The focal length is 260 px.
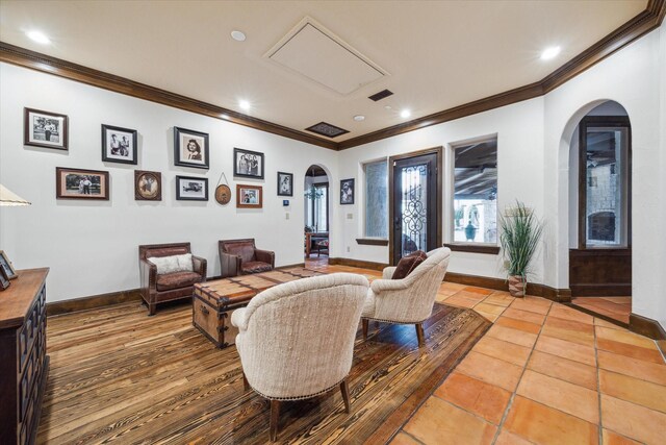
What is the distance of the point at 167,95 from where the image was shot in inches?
152

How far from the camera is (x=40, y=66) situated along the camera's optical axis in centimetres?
299

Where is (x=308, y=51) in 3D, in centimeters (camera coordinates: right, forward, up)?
(-27, 289, 187)

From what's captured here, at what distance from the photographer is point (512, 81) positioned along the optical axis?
143 inches

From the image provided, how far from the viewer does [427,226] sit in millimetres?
4957

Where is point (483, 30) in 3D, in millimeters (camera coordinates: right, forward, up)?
(1475, 2594, 1878)

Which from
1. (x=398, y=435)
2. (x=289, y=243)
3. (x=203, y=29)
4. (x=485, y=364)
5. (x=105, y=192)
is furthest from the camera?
(x=289, y=243)

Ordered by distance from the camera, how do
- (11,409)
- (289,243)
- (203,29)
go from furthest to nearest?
1. (289,243)
2. (203,29)
3. (11,409)

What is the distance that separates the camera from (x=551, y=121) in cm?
354

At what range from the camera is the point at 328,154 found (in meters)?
6.34

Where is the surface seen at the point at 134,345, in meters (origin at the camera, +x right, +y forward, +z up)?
(-1.82, 2.42, -1.12)

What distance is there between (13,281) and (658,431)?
12.5 ft

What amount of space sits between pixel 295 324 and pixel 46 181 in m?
3.74

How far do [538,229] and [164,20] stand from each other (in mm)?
4988

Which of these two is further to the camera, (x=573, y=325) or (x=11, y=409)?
(x=573, y=325)

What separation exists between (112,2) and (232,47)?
39.0 inches

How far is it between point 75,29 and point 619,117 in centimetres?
649

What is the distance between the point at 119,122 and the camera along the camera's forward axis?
352 cm

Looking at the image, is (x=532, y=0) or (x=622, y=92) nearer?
(x=532, y=0)

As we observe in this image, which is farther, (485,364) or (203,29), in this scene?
(203,29)

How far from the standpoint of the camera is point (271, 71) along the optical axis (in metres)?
3.31

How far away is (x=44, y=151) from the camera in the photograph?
3049 millimetres

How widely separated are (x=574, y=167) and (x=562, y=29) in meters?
1.86
